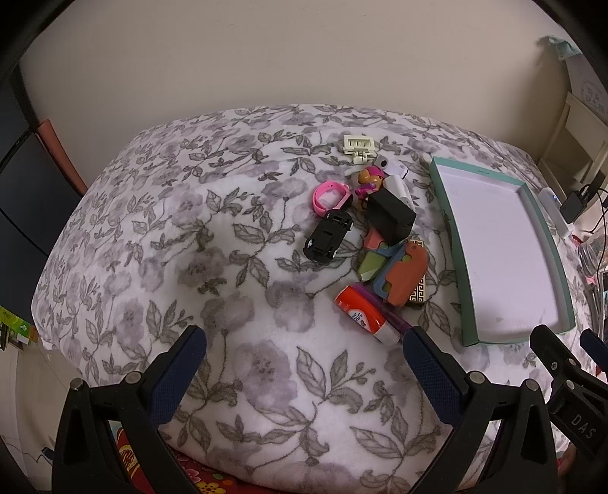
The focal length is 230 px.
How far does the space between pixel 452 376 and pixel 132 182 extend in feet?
2.00

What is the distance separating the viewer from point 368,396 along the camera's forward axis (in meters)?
0.19

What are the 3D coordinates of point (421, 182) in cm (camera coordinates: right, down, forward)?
(18.8, -12.6, 32.5)

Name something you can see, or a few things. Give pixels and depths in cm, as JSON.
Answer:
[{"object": "black toy car", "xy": [328, 236], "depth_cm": 25.6}, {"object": "floral blanket", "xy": [236, 289], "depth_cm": 25.9}]

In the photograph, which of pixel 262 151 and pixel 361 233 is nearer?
pixel 361 233

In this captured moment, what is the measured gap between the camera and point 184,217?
1.074 feet

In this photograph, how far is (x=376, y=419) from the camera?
0.18 metres

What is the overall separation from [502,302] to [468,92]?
0.51 meters

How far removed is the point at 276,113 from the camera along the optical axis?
0.47 meters

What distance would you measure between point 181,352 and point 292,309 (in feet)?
0.55

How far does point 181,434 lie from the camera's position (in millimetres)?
174

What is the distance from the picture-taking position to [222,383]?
20.7cm

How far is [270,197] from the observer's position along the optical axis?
330 mm

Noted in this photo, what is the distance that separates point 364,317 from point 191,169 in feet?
1.33

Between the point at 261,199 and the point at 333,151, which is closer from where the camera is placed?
the point at 261,199

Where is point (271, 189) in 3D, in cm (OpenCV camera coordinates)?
(-4.8, -10.8, 33.8)

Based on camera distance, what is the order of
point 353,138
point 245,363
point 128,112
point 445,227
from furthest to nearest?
point 128,112
point 353,138
point 445,227
point 245,363

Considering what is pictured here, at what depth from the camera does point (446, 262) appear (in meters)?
0.25
